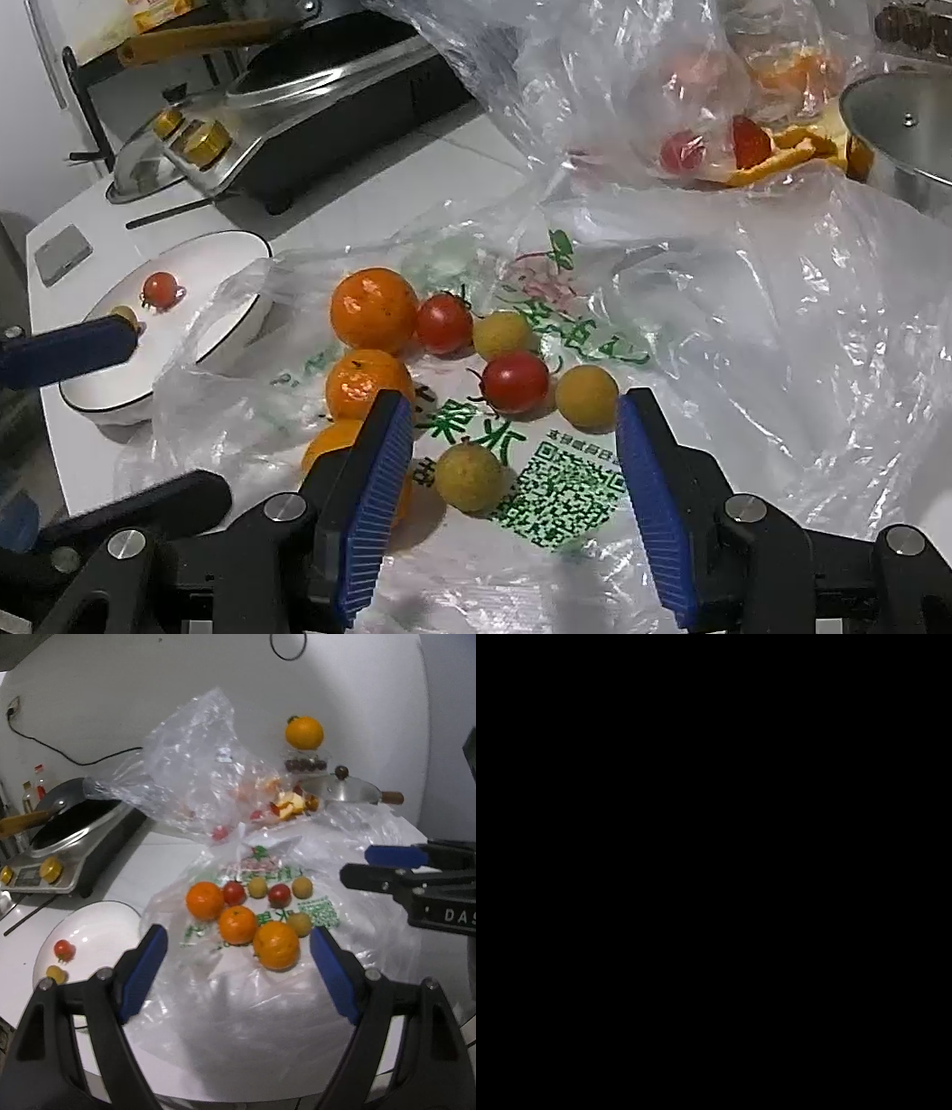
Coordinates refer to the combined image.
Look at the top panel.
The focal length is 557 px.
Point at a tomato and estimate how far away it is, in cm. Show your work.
Position in the image: (515, 379)
Endpoints: (482, 395), (548, 372)
Size in pixels = sqrt((548 - 482)^2 + (395 - 372)^2) = 70 px
True size ≈ 2.9 cm
Distance = focal length * true size / size in pixels = 557 * 2.9 / 70 = 23.1 cm
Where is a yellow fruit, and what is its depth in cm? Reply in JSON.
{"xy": [469, 475], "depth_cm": 18.8}
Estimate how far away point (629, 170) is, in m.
0.342
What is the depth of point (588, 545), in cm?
17.6
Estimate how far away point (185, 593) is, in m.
0.056
